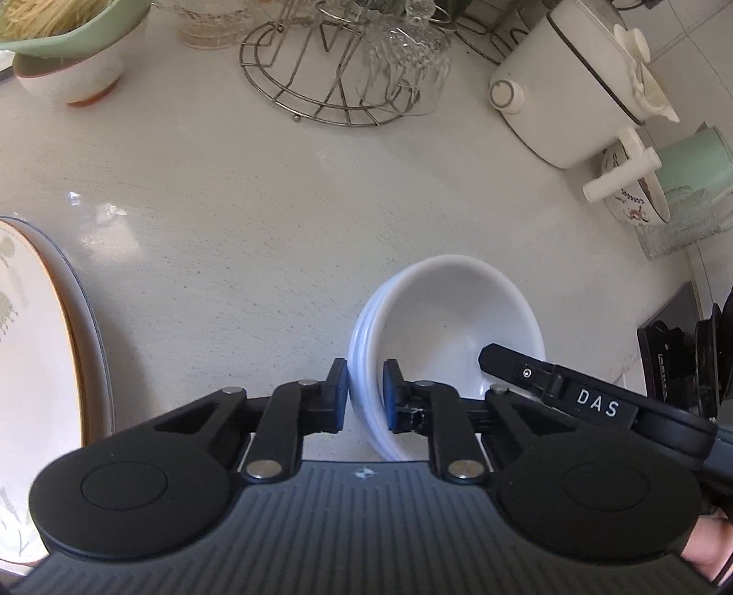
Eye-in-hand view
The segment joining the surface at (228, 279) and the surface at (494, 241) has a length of 21.4 cm.
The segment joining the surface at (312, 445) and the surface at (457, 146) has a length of 27.8 cm.
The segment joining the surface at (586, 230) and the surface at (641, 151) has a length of 12.7 cm.
